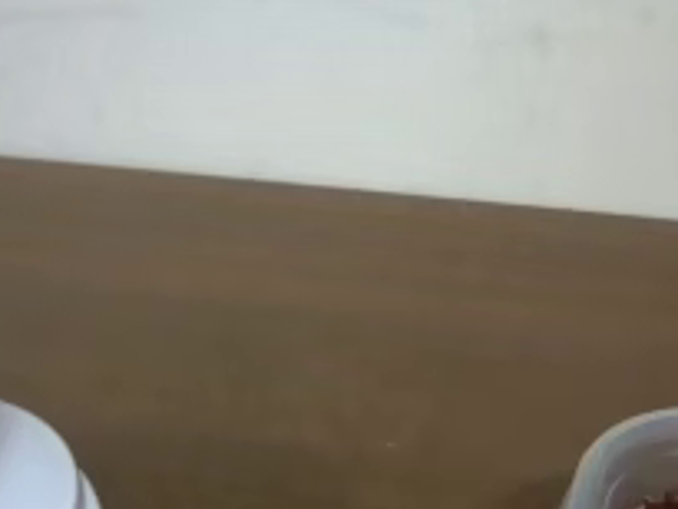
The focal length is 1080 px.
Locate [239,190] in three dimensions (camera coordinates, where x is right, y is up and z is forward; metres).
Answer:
(-0.054, 0.037, 0.662)

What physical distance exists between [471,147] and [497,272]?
0.108 meters

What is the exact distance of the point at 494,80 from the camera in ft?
1.996

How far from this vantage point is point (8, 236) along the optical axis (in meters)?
0.611

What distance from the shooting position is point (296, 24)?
0.632m

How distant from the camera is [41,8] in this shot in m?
0.676

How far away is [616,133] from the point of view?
0.599m

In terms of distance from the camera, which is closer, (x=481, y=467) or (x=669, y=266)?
(x=481, y=467)

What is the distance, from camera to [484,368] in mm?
464

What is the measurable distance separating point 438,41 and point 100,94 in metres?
0.211

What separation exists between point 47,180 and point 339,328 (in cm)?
25.8

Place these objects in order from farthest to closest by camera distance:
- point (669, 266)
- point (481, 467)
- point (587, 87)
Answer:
point (587, 87), point (669, 266), point (481, 467)

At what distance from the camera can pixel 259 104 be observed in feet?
2.166

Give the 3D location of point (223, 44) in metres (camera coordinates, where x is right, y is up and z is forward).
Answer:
(-0.062, 0.119, 0.651)

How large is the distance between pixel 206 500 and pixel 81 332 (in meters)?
0.144

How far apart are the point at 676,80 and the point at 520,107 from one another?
0.292 ft

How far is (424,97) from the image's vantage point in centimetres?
62.5

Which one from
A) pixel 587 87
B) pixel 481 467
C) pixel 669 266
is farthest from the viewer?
pixel 587 87

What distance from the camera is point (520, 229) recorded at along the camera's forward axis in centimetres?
59.6

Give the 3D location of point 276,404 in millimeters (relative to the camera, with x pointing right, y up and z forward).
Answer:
(-23, -62, 449)

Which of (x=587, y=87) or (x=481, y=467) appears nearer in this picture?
(x=481, y=467)

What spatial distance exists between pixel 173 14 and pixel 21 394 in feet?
0.890
